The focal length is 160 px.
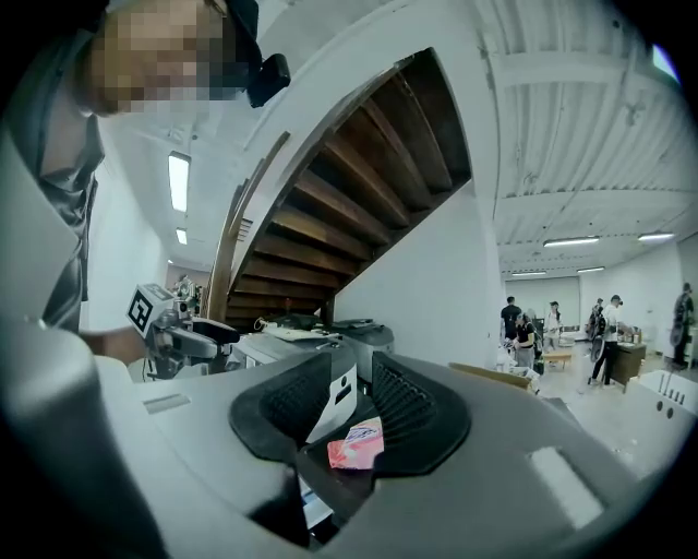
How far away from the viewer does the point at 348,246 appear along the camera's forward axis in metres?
1.500

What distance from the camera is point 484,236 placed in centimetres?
121.6

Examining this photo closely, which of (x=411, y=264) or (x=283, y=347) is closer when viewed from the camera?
(x=283, y=347)

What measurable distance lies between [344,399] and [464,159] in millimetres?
1959

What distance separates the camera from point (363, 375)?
1.096 meters

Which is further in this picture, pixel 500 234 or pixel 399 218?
pixel 500 234

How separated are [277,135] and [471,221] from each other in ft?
5.726

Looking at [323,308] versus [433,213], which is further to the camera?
[323,308]

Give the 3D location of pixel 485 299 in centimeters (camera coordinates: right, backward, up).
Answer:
(115.3, -116.3, -21.1)

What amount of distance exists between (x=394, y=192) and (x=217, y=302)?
1.807 meters

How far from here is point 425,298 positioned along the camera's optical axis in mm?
1447

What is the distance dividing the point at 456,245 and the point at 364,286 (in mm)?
1035

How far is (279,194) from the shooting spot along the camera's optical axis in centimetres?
82.8

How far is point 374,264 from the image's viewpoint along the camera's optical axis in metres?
1.807

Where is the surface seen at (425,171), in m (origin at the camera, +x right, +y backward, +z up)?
(0.628, -1.171, 0.858)

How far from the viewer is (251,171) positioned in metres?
1.214

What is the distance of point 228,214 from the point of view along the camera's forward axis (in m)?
1.288

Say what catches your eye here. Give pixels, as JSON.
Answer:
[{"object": "bag", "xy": [354, 445]}]
